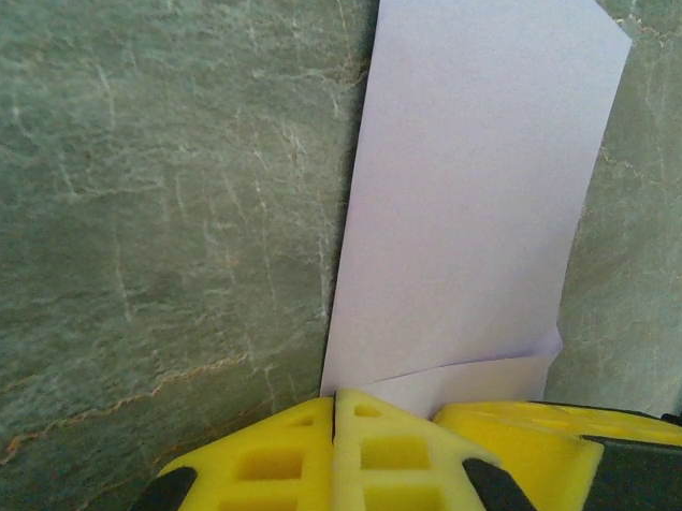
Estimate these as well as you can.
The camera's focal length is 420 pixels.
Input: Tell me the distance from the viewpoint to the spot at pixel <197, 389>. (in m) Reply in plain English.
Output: It's about 0.074 metres away.
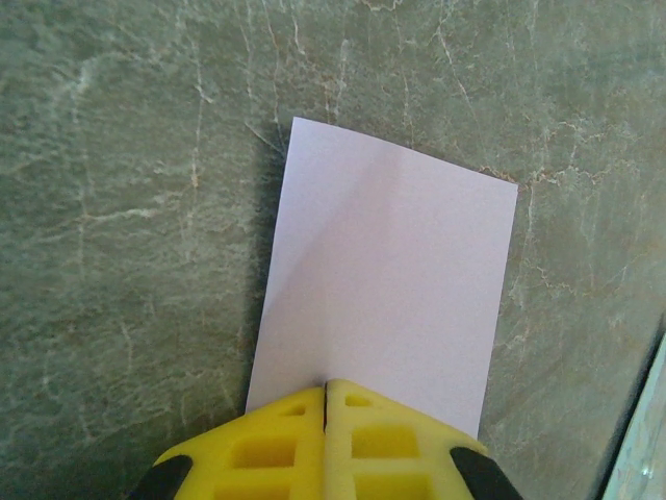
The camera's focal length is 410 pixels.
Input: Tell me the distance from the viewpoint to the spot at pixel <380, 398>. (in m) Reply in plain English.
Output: It's about 0.081 metres away.
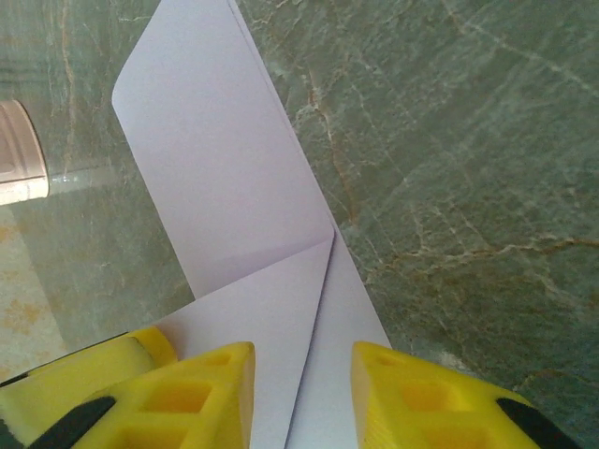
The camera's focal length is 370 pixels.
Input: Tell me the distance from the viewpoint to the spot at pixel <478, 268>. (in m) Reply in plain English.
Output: It's about 0.080 metres away.
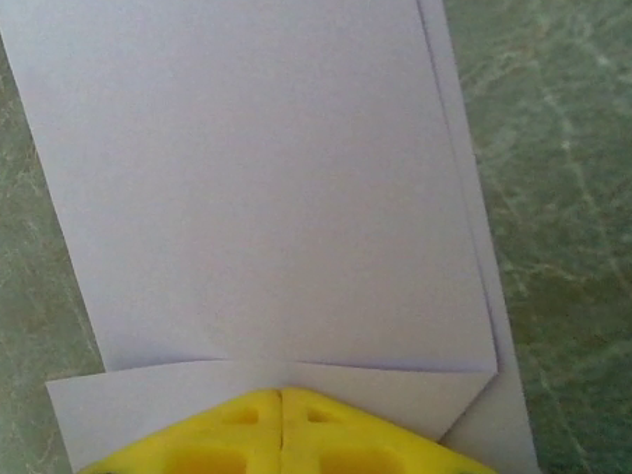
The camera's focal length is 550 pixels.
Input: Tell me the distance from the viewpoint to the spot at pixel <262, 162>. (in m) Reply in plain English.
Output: It's about 0.082 metres away.
